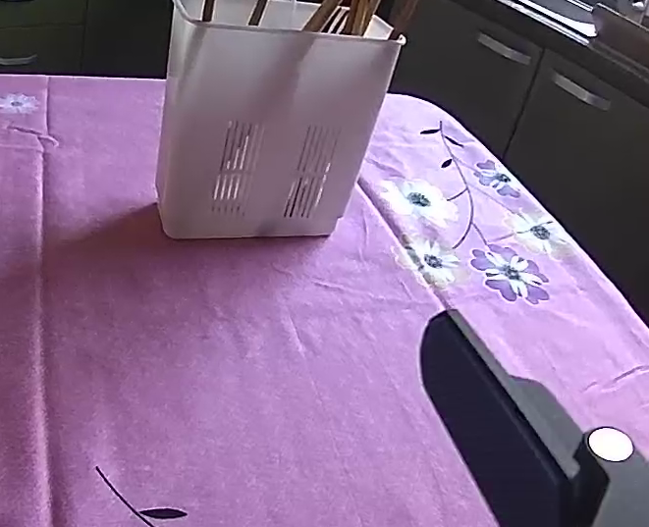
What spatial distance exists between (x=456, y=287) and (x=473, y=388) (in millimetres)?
359

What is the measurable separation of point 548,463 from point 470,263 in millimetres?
411

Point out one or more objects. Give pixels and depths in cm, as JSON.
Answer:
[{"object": "white slotted plastic caddy", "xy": [271, 130], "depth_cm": 37.2}, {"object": "pink flowered tablecloth", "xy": [180, 392], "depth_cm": 31.5}]

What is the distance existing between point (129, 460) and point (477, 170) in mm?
465

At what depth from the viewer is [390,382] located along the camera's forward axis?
1.193ft

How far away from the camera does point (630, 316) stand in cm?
48.3

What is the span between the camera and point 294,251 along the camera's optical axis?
17.18 inches

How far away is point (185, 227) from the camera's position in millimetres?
403

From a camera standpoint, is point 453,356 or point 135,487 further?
point 135,487

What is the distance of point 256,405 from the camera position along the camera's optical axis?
32.3 centimetres

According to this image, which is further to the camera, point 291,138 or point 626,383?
point 626,383

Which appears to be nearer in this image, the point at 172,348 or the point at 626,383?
the point at 172,348

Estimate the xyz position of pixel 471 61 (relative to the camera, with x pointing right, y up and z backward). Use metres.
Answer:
(0.309, 0.385, -1.143)

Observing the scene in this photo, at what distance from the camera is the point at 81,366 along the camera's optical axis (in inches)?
12.00

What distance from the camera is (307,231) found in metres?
0.447

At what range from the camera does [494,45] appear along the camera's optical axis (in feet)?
3.531

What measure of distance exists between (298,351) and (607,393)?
23.3 centimetres

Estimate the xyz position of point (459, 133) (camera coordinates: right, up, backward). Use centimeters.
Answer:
(15.9, 14.2, -67.8)
